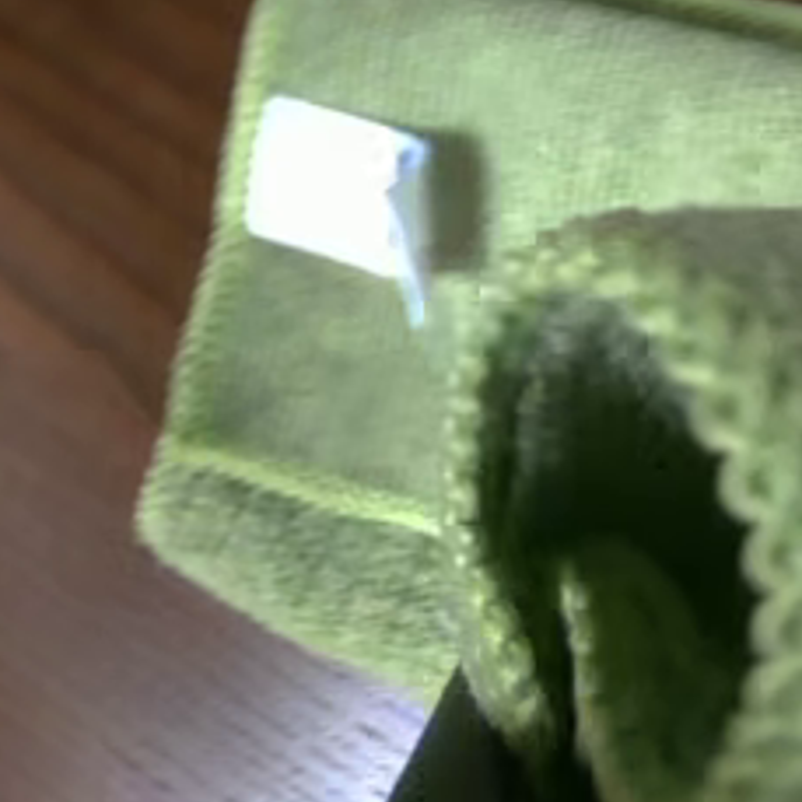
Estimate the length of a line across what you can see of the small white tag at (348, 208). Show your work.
Real span ≈ 2.9 cm
Edge pixels: (249, 179), (427, 232)
Apparent span = √((427 - 249)² + (232 - 179)²) = 186 px
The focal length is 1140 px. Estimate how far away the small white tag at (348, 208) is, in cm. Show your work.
Distance = focal length × real span / apparent span = 1140 × 2.9 / 186 = 17.8 cm
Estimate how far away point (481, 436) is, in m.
0.085
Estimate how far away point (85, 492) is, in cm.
20.0
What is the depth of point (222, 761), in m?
0.192
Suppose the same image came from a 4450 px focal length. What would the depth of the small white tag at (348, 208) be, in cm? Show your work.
Distance = focal length × real span / apparent span = 4450 × 2.9 / 186 = 69.4 cm
